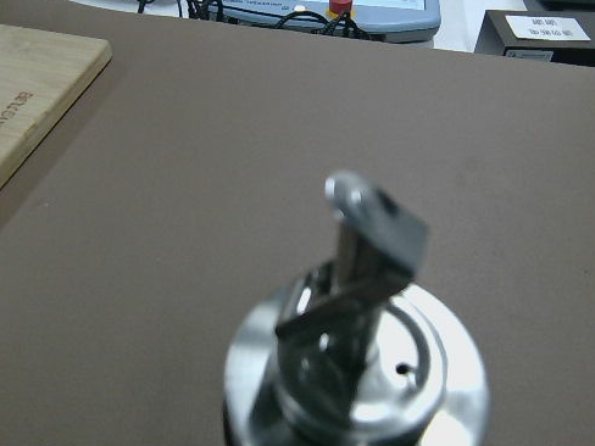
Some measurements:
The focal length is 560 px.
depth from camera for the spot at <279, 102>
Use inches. 17.1 inches
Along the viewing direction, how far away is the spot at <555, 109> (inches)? 17.4 inches
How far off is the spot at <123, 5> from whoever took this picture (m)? 0.722 metres
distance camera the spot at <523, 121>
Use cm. 43.0 centimetres
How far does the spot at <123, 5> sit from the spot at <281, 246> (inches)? 20.9 inches
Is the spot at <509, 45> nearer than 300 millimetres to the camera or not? nope
